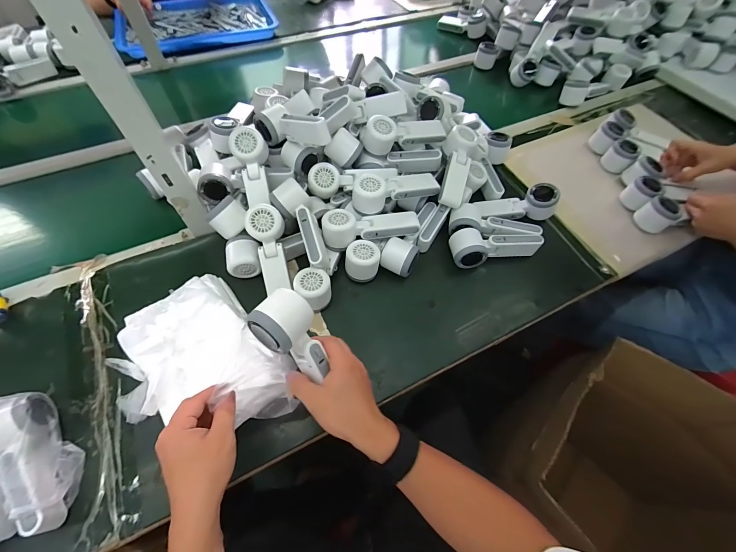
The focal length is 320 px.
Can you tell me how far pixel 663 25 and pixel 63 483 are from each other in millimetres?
1620

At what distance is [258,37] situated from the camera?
102.2cm

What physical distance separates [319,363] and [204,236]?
0.371 metres

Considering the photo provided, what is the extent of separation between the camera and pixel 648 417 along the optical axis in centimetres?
85.3

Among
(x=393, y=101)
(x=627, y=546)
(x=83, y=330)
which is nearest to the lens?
(x=83, y=330)

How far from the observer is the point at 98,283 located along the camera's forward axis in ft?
1.765

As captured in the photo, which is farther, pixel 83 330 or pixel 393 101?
pixel 393 101

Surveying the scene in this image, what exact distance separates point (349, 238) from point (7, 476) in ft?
1.676

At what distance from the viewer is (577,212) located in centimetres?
66.9

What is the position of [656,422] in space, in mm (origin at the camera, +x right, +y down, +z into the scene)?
(748, 380, 833)

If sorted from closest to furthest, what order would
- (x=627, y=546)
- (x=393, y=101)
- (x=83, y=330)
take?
(x=83, y=330)
(x=393, y=101)
(x=627, y=546)

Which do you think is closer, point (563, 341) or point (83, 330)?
point (83, 330)

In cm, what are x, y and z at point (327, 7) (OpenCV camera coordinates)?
(-15.8, -103.9, 124.3)

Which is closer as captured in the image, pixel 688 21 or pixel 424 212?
pixel 424 212

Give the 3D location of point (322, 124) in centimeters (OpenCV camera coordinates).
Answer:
(-7.4, -24.3, 51.6)

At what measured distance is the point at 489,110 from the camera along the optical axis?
1012 millimetres

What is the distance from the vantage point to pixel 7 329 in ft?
1.664

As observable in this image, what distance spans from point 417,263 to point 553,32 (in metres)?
0.784

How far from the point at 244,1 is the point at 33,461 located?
1.400 meters

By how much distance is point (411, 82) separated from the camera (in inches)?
28.39

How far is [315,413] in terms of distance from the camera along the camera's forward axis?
35.3 cm

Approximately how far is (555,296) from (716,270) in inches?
15.03

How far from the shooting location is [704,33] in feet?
2.931
